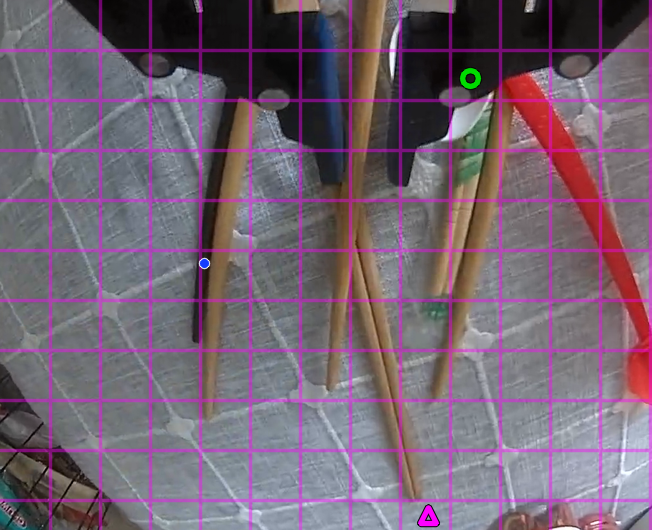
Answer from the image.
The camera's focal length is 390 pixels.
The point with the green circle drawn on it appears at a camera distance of 7.0 cm.
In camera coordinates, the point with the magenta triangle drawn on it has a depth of 17.9 cm.
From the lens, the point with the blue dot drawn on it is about 14.5 cm away.
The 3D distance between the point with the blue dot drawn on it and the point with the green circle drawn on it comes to 11.3 cm.
